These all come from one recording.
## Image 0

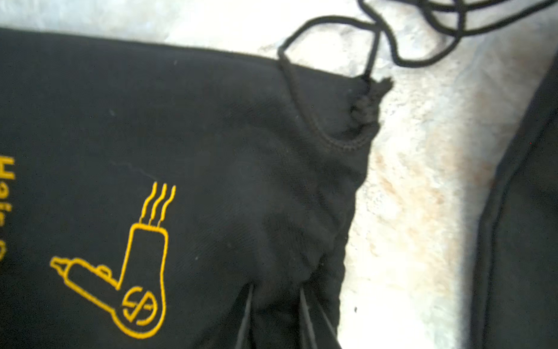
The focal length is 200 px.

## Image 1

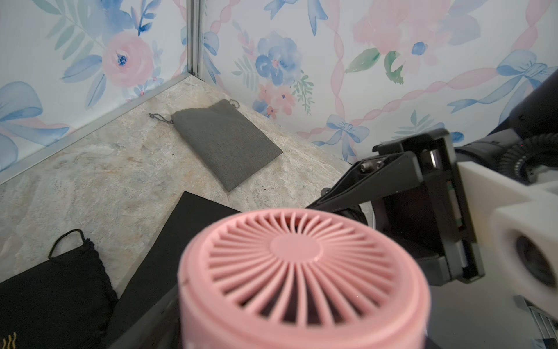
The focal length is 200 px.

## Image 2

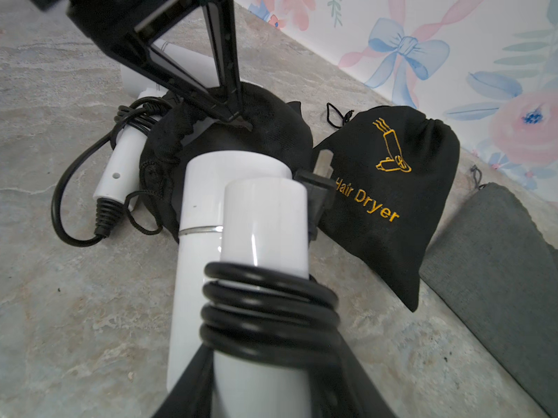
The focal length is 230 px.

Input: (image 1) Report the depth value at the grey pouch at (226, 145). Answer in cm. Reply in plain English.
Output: I'd estimate 50.5 cm.
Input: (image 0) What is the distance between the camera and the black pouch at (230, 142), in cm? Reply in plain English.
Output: 10.1 cm, roughly.
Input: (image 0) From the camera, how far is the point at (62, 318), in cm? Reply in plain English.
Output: I'd say 10.1 cm.
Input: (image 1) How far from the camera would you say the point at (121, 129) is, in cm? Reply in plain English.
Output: 45.1 cm from the camera.
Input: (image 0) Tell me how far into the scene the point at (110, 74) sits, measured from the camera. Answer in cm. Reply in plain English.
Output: 10.5 cm or so.
